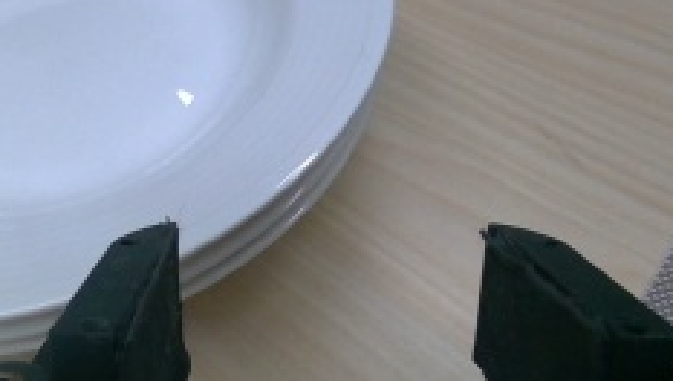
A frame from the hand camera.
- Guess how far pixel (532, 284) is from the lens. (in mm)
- 83 millimetres.
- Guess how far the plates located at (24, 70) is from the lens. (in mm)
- 224 millimetres.
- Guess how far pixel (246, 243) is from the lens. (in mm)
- 151 millimetres.
